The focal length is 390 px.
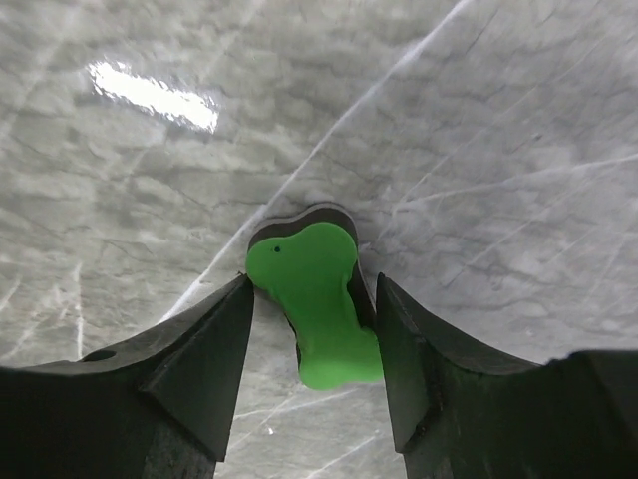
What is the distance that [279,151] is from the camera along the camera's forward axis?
0.128 metres

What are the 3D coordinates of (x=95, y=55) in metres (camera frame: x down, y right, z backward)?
(-0.052, -0.067, -0.112)

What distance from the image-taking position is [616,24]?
0.112 m

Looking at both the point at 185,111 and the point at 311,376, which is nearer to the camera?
the point at 185,111

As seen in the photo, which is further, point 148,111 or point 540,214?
point 540,214

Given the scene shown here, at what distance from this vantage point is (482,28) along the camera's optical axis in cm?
11.1

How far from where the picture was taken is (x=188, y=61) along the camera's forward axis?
11.3 centimetres

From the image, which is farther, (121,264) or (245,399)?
(245,399)

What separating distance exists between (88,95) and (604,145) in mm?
166

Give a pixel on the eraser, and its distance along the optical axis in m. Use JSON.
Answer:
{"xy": [315, 299], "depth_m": 0.134}

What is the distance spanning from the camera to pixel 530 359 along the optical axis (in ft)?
0.594

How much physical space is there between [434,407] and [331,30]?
0.327 ft

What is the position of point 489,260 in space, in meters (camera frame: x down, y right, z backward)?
(0.009, 0.063, -0.152)

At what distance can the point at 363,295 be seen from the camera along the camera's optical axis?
142 millimetres

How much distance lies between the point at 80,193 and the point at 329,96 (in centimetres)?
9.1

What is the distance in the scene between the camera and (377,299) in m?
0.142

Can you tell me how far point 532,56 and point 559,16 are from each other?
0.012 meters

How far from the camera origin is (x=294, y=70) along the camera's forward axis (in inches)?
4.55
